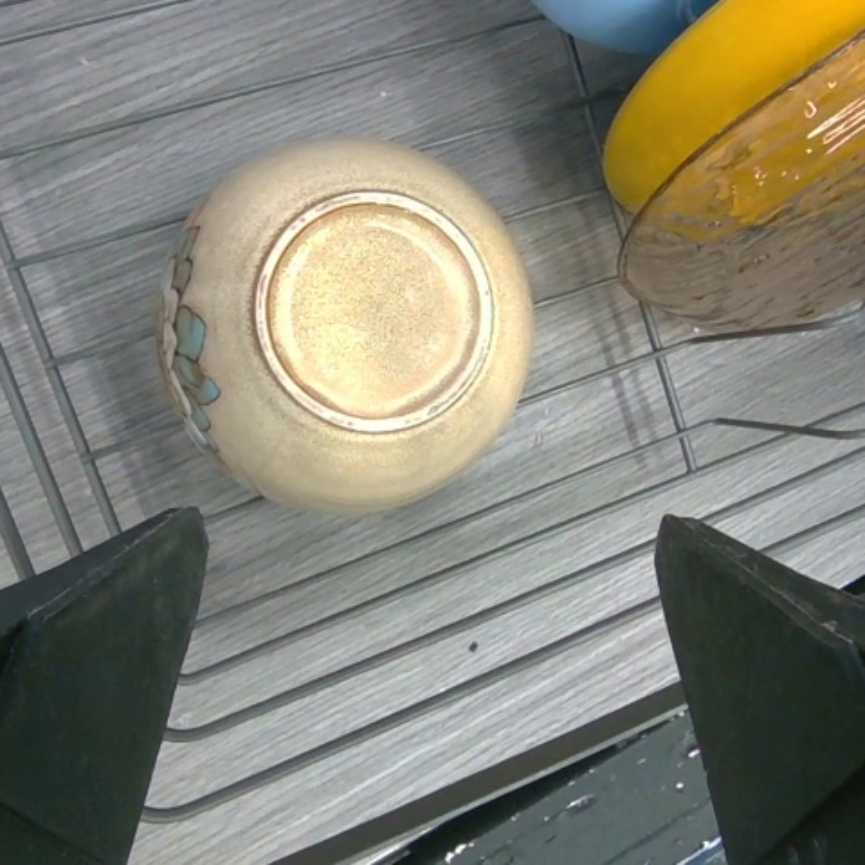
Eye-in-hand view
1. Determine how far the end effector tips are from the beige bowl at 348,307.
About 6.6 cm
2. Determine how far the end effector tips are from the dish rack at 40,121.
About 19.6 cm
